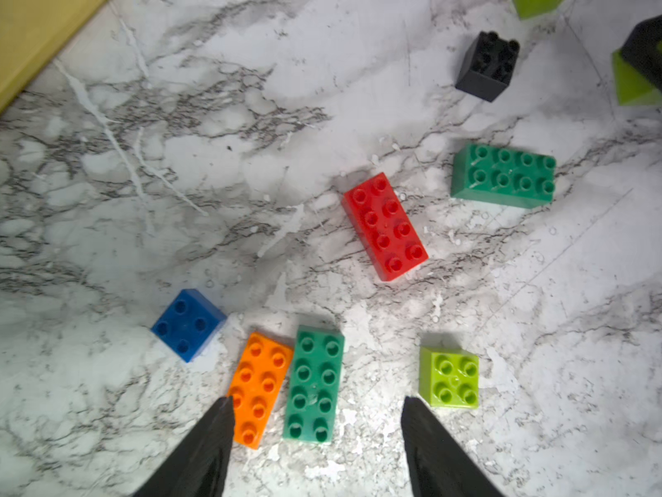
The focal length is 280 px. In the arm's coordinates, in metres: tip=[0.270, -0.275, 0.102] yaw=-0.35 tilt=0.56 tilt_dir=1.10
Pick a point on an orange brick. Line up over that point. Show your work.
Orange brick: at (261, 371)
Where the gripper would land: (304, 352)
Offset right in the picture ≈ -0.028 m
Offset up in the picture ≈ -0.013 m
Picture right, in the arm's axes = (cos(yaw), sin(yaw)) = (cos(-0.35), sin(-0.35)) = (0.939, -0.343)
Picture up, in the arm's axes = (-sin(yaw), cos(yaw)) = (0.343, 0.939)
Move = offset right · picture right + offset up · picture up = -0.028 · (0.939, -0.343) + (-0.013) · (0.343, 0.939) = (-0.031, -0.003) m
Target = tip + move = (0.270, -0.275) + (-0.031, -0.003) = (0.239, -0.278) m
Length of the move = √((-0.031)² + (-0.003)²) = 0.031 m
Lined up already (within 0.02 m)? 0.031 ≥ 0.02, so no
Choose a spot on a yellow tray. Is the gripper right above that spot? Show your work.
Yellow tray: at (27, 28)
Where the gripper would land: (304, 352)
Offset right in the picture ≈ -0.192 m
Offset up in the picture ≈ 0.205 m
Picture right, in the arm's axes = (cos(yaw), sin(yaw)) = (cos(-0.35), sin(-0.35)) = (0.939, -0.343)
Picture up, in the arm's axes = (-sin(yaw), cos(yaw)) = (0.343, 0.939)
Move = offset right · picture right + offset up · picture up = -0.192 · (0.939, -0.343) + 0.205 · (0.343, 0.939) = (-0.110, 0.258) m
Target = tip + move = (0.270, -0.275) + (-0.110, 0.258) = (0.160, -0.017) m
Length of the move = √((-0.110)² + 0.258²) = 0.280 m
Lined up (within 0.02 m)? 0.280 ≥ 0.02, so no
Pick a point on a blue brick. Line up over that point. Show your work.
Blue brick: at (193, 319)
Where the gripper would land: (304, 352)
Offset right in the picture ≈ -0.069 m
Offset up in the picture ≈ 0.020 m
Picture right, in the arm's axes = (cos(yaw), sin(yaw)) = (cos(-0.35), sin(-0.35)) = (0.939, -0.343)
Picture up, in the arm's axes = (-sin(yaw), cos(yaw)) = (0.343, 0.939)
Move = offset right · picture right + offset up · picture up = -0.069 · (0.939, -0.343) + 0.020 · (0.343, 0.939) = (-0.058, 0.042) m
Target = tip + move = (0.270, -0.275) + (-0.058, 0.042) = (0.212, -0.233) m
Length of the move = √((-0.058)² + 0.042²) = 0.072 m
Lined up already (within 0.02 m)? 0.072 ≥ 0.02, so no
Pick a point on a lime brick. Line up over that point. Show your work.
Lime brick: at (449, 368)
Where the gripper would land: (304, 352)
Offset right in the picture ≈ 0.091 m
Offset up in the picture ≈ -0.010 m
Picture right, in the arm's axes = (cos(yaw), sin(yaw)) = (cos(-0.35), sin(-0.35)) = (0.939, -0.343)
Picture up, in the arm's axes = (-sin(yaw), cos(yaw)) = (0.343, 0.939)
Move = offset right · picture right + offset up · picture up = 0.091 · (0.939, -0.343) + (-0.010) · (0.343, 0.939) = (0.082, -0.041) m
Target = tip + move = (0.270, -0.275) + (0.082, -0.041) = (0.352, -0.316) m
Length of the move = √(0.082² + (-0.041)²) = 0.092 m
Lined up already (within 0.02 m)? 0.092 ≥ 0.02, so no
